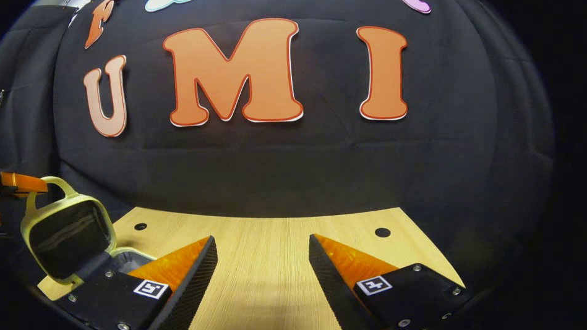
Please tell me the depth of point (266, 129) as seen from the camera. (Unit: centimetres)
50.1 cm
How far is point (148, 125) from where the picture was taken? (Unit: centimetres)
47.4 cm
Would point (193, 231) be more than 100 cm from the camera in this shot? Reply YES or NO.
NO
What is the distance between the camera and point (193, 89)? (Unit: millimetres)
438 mm
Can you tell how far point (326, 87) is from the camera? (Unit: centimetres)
45.6 cm
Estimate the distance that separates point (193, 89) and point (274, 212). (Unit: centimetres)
49.6 cm
